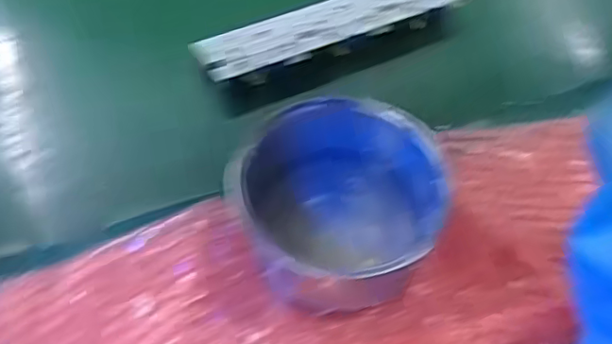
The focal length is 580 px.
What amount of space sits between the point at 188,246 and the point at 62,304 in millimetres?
79

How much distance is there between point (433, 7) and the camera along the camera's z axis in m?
0.52

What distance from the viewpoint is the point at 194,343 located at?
32.6 cm

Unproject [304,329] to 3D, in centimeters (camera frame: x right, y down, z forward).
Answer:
(-0.1, 9.1, 33.4)

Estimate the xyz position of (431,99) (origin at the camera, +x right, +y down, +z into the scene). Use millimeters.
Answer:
(134, -77, 617)

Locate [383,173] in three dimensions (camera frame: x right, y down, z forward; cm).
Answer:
(4.8, 0.1, 35.9)

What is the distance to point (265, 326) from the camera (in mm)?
333

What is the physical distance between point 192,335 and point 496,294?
0.604 feet

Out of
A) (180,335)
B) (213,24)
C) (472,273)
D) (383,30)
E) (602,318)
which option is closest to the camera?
(602,318)

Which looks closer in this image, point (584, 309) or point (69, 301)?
point (584, 309)

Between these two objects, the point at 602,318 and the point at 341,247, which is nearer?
the point at 602,318

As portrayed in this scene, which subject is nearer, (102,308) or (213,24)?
(102,308)

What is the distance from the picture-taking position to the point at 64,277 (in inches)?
13.82

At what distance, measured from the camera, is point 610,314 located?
271 mm

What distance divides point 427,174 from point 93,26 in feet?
1.31

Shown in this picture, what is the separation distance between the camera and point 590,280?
0.28 m

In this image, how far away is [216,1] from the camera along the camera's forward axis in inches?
23.36

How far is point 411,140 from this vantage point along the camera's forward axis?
34.8 cm

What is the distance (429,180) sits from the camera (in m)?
0.34

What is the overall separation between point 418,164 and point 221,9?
33.3 cm

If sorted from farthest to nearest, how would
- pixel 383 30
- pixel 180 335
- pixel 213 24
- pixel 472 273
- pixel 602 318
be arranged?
pixel 213 24, pixel 383 30, pixel 472 273, pixel 180 335, pixel 602 318

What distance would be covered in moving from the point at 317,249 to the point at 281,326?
5.7 centimetres

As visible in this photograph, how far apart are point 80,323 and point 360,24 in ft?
1.05
